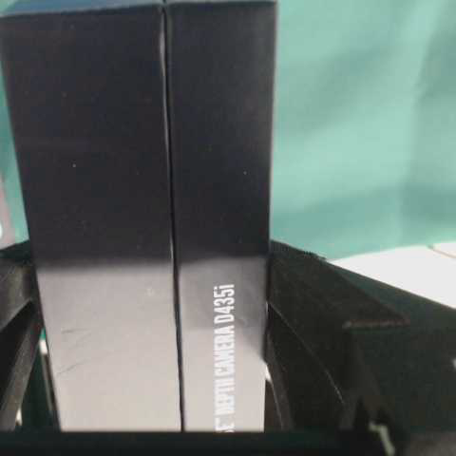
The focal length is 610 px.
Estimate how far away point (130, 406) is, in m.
0.15
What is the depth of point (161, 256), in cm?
13.4
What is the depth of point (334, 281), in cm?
11.8
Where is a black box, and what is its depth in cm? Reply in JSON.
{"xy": [83, 62], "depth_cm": 11.5}
